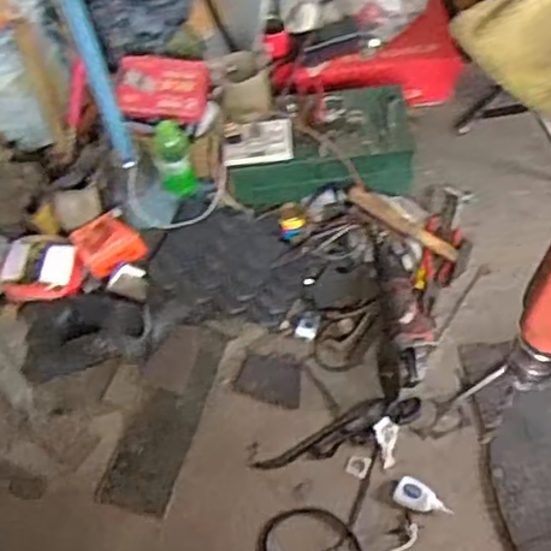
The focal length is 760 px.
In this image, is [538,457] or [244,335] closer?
[538,457]

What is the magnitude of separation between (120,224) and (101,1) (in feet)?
1.134

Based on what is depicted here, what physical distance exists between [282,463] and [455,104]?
2.621 feet

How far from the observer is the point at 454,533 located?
1.090 metres

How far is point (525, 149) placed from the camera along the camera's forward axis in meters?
1.451

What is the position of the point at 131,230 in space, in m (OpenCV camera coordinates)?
(-0.238, -0.074, 1.276)

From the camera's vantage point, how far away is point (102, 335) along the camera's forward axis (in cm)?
122.3

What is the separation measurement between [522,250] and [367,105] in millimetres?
377

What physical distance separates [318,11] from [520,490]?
3.026 feet

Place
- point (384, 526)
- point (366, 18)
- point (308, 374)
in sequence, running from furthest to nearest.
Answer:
point (366, 18) > point (308, 374) > point (384, 526)

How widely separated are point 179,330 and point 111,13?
20.14 inches

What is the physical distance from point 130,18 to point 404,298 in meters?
0.644

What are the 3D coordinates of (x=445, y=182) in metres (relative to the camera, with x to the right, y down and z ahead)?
(0.322, -0.175, 1.445)

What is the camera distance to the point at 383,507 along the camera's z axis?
112.2cm

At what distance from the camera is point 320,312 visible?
129.4 centimetres

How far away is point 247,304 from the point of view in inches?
49.89

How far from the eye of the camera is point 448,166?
1459 millimetres

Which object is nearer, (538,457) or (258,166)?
(538,457)

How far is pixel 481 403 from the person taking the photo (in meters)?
1.223

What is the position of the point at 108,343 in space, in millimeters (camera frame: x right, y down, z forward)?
(-267, 109, 1224)

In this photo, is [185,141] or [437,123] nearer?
[185,141]

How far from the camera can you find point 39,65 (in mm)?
1250

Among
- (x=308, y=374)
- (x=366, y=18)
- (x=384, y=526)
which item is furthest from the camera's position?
(x=366, y=18)
